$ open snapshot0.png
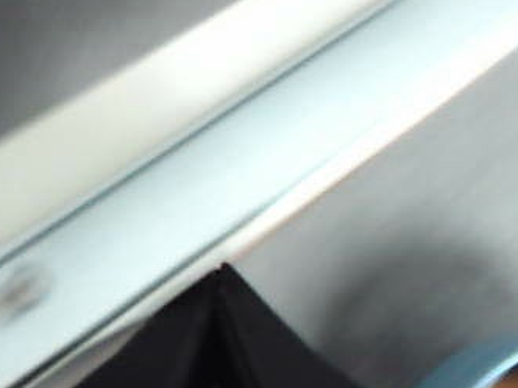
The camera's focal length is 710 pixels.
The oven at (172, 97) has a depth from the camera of 14.3 cm.
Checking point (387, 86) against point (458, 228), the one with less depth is point (387, 86).
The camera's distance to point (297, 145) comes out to 13.8 cm.
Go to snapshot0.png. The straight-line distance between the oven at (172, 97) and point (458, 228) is 17.0 cm.
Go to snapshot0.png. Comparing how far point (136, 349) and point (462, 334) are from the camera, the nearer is point (136, 349).
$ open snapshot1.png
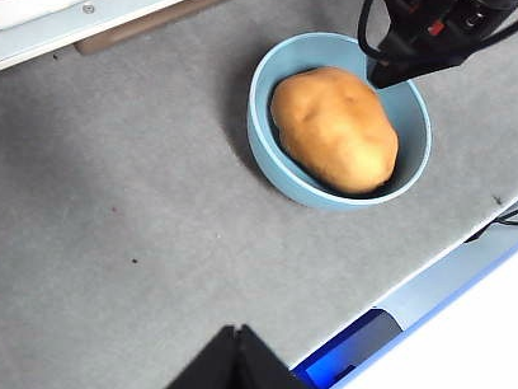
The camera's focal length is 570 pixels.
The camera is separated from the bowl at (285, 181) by 37.2 cm.
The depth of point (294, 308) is 37.7 cm.
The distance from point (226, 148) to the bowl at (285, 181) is 5.3 cm.
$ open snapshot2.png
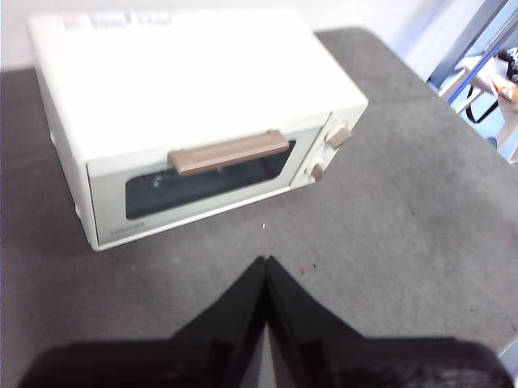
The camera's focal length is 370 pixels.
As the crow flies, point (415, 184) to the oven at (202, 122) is 50.3 cm.
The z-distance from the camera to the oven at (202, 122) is 38.1 cm.
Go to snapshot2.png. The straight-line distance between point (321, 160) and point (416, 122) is 41.1 cm.
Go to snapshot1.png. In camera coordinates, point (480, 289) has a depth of 41.9 cm.
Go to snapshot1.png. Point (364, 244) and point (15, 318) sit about 23.0 cm from each other.
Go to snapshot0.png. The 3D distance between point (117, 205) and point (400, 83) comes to 6.2 cm.
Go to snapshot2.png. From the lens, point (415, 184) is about 72.6 cm away.
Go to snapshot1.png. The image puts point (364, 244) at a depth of 40.2 cm.
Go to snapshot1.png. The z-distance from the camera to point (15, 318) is 33.5 cm.
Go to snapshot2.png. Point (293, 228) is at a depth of 58.4 cm.
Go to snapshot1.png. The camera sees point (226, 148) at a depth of 39.9 cm.
